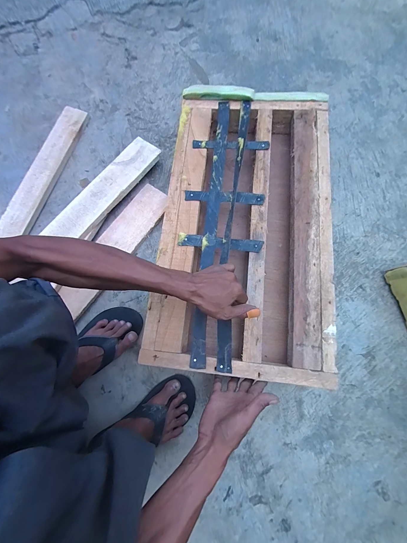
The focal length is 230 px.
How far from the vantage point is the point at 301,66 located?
2.560 ft

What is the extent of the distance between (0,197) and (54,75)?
17.36 inches

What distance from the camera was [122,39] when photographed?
2.581 ft

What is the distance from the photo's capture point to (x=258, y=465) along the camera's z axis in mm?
543

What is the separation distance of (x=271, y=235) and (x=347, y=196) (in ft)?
0.96

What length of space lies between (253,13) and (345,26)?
329 mm

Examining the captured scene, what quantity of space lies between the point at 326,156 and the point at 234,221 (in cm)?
27.2

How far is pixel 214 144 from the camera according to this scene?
61.4 cm

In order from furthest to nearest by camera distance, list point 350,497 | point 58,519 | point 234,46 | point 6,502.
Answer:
point 234,46 → point 350,497 → point 58,519 → point 6,502

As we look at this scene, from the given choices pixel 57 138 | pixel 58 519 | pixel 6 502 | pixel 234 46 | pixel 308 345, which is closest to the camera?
pixel 6 502

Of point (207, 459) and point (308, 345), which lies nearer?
point (207, 459)

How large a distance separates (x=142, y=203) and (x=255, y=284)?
0.39 m

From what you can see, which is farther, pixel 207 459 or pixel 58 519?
pixel 207 459

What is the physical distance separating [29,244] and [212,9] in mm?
1066

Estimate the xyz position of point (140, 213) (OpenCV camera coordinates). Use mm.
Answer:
(-179, -162, 647)

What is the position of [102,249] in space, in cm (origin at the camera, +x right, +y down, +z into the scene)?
(-15.3, -3.3, 34.6)

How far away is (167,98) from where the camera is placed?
751 millimetres

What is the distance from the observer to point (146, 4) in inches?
32.38

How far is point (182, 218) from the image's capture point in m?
0.56

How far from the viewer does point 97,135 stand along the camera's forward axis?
2.344 feet

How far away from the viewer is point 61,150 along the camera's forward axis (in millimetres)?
672

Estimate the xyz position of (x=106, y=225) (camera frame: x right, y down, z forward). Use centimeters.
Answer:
(-27.0, -12.7, 64.0)

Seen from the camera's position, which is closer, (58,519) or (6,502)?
(6,502)
